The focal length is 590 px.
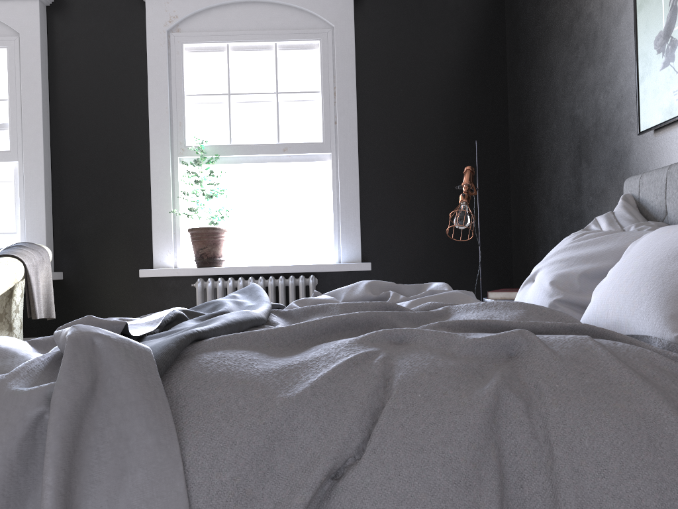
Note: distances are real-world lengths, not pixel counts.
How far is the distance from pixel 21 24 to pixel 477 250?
4.52 meters

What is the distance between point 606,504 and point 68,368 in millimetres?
1060

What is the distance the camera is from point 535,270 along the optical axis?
8.62ft

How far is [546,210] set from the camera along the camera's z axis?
4505 millimetres

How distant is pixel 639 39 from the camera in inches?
118

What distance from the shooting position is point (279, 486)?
116 cm

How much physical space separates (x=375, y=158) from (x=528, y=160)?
1339 mm

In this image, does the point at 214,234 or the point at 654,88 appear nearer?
the point at 654,88

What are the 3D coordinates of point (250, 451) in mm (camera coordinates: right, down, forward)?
(-175, 368, 1165)

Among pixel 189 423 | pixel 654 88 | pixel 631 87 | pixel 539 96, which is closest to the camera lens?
pixel 189 423

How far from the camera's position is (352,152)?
205 inches

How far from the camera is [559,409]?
4.01 feet

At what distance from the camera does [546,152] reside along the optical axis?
4.47 meters

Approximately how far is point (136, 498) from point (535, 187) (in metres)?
4.26

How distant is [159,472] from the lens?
1.12 meters

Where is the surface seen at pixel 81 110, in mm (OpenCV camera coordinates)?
(-2329, -1410, 5316)

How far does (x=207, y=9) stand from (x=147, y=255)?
226 cm

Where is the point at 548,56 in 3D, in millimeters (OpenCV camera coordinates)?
(1561, -1560, 4373)

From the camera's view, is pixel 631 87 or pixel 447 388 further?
pixel 631 87

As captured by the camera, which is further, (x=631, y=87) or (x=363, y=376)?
(x=631, y=87)

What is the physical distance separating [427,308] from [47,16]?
4965 millimetres

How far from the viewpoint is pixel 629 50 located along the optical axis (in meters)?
3.21

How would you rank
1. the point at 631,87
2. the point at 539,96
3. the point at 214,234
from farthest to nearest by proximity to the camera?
the point at 214,234 > the point at 539,96 > the point at 631,87
